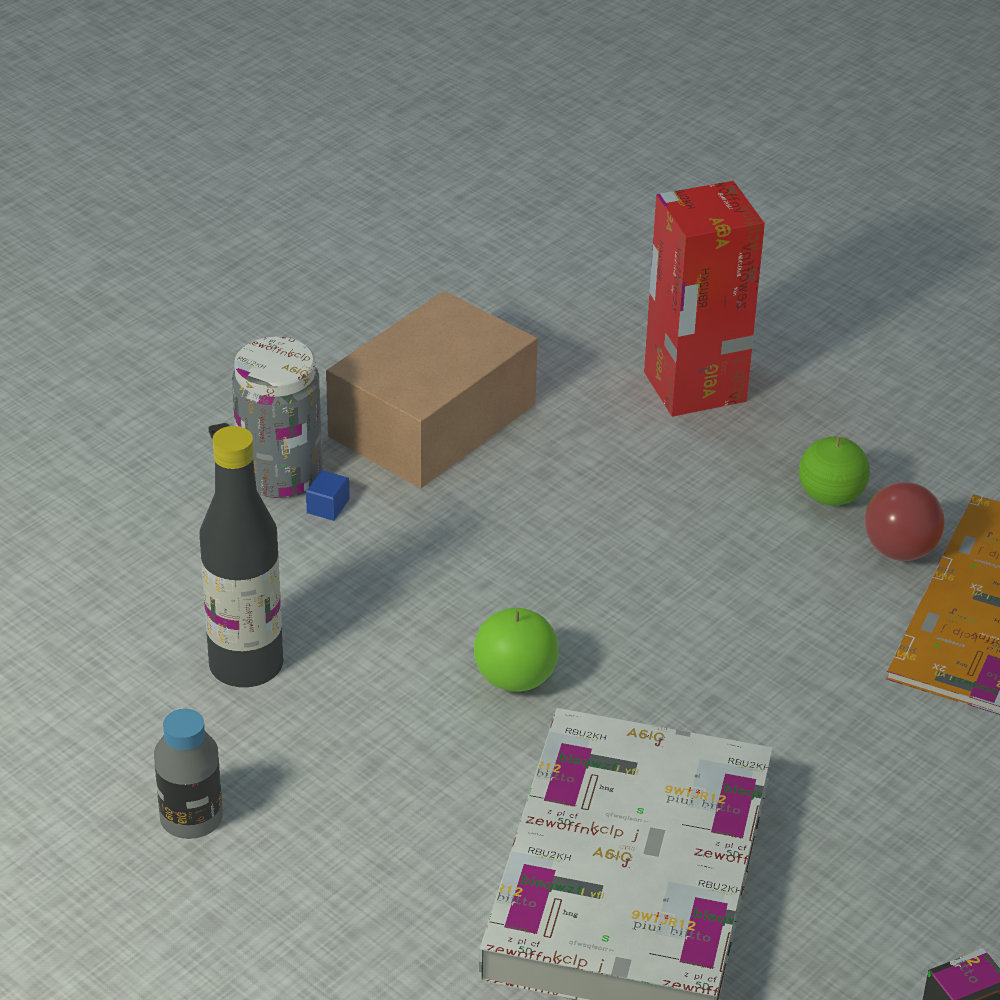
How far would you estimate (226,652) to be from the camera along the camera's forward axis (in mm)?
2072

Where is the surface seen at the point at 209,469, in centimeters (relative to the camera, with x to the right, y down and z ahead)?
(-25.4, -2.7, 230.0)

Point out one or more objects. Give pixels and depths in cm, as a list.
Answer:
- bottle (188, 776): 192.6 cm
- box (431, 388): 227.0 cm

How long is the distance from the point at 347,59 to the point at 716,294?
2.320ft

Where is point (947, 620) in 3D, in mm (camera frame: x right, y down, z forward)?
(367, 99, 2156)

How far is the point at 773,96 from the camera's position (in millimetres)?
2789

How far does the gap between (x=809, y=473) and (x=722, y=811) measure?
404mm

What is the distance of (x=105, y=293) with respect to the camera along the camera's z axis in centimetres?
249.6

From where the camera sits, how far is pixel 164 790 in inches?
76.53

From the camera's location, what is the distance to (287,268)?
2532 mm

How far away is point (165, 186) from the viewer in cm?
263.6

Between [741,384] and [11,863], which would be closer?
[11,863]

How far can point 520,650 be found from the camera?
6.741ft

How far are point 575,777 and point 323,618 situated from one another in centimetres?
29.2

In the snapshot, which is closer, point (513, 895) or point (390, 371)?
point (513, 895)

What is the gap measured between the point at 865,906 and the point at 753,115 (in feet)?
3.56

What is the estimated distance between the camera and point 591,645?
2.14 meters

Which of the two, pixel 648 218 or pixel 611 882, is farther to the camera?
pixel 648 218
